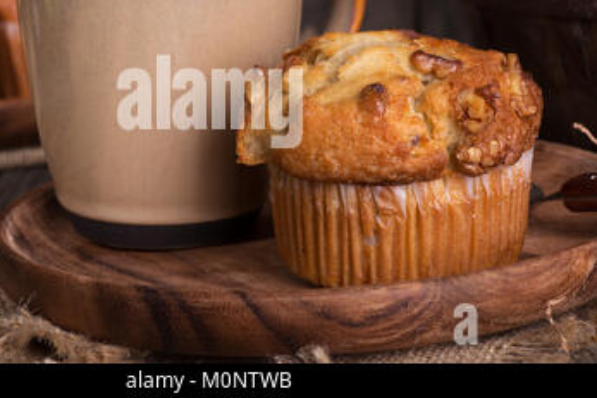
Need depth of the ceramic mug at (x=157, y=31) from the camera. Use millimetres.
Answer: approximately 464 millimetres
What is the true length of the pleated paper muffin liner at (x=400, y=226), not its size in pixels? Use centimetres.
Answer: approximately 6.8 centimetres
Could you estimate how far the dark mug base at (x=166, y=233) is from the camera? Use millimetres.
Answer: approximately 484 millimetres
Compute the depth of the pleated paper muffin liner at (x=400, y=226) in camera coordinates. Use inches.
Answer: approximately 17.4 inches
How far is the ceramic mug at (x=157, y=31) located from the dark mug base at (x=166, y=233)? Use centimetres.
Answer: approximately 6.1 centimetres
